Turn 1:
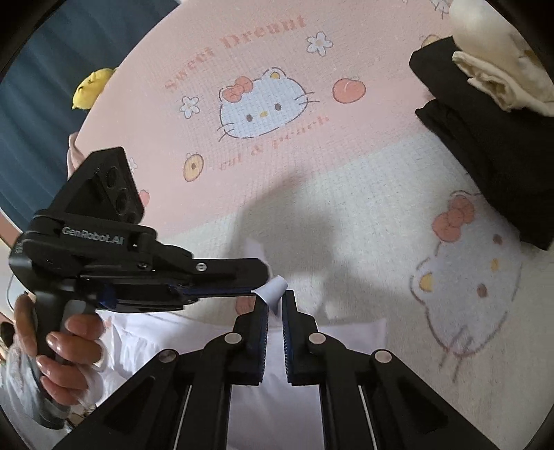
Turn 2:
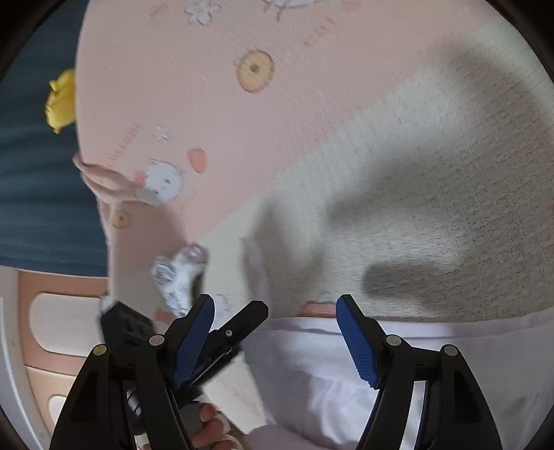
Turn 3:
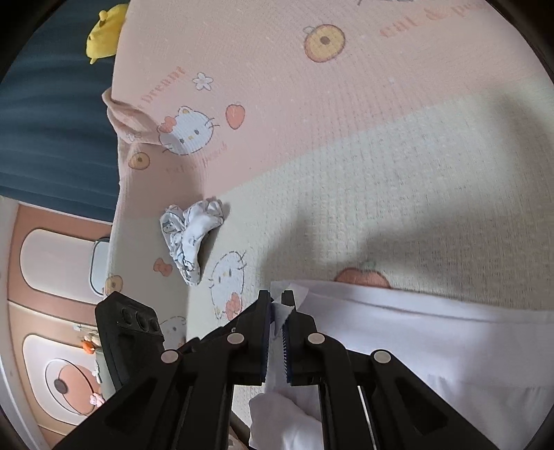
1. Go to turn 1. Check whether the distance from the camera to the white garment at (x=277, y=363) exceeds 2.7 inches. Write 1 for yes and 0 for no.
1
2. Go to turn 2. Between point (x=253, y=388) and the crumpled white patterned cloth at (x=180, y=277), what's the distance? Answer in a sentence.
In the real scene, point (x=253, y=388) and the crumpled white patterned cloth at (x=180, y=277) are separated by 10.0 inches, point to point.
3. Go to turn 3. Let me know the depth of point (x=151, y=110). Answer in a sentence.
The camera depth at point (x=151, y=110) is 17.6 inches.
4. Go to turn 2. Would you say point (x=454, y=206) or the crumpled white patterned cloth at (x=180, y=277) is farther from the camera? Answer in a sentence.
Of point (x=454, y=206) and the crumpled white patterned cloth at (x=180, y=277), the one with the larger depth is the crumpled white patterned cloth at (x=180, y=277).
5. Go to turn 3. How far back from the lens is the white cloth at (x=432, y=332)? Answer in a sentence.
Along the camera's viewing axis, the white cloth at (x=432, y=332) is 3.6 inches out.
